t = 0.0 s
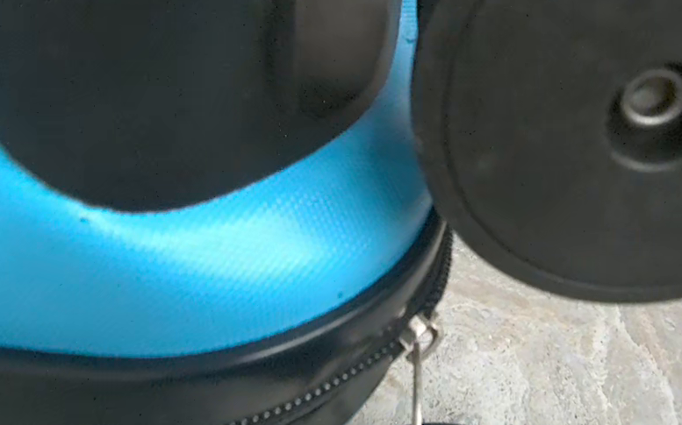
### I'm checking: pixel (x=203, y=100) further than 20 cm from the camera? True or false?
false

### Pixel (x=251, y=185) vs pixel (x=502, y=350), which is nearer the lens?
pixel (x=251, y=185)

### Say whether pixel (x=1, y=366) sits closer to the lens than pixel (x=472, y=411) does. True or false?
true

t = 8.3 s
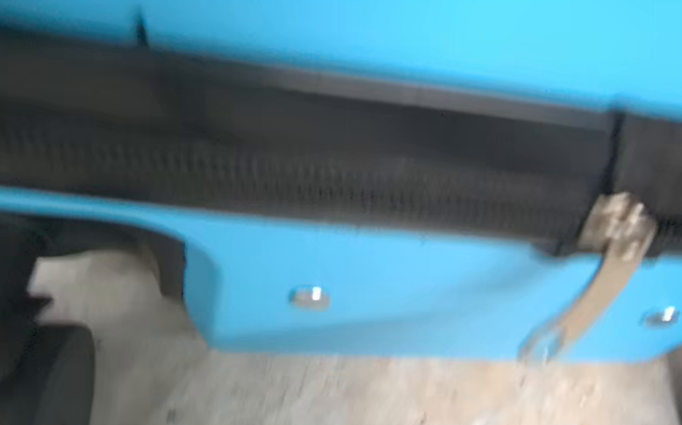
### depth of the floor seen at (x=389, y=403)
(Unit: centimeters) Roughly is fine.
21

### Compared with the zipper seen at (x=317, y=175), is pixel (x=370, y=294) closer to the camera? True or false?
false

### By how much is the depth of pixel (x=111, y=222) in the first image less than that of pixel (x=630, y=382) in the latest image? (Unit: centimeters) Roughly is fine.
16

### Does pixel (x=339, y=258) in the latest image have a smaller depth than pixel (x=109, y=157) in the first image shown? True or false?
false

